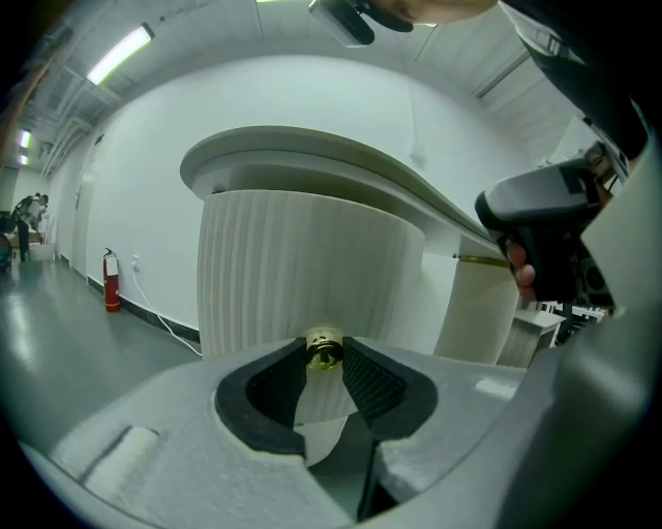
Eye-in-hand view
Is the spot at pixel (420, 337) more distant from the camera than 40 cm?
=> Yes.
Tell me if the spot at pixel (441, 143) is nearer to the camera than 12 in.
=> No.
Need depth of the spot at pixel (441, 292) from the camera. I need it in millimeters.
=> 803 mm.
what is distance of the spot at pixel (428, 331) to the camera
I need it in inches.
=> 32.1 in.
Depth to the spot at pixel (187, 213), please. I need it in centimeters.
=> 67.3 cm.
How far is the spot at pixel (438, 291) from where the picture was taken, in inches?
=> 31.6 in.
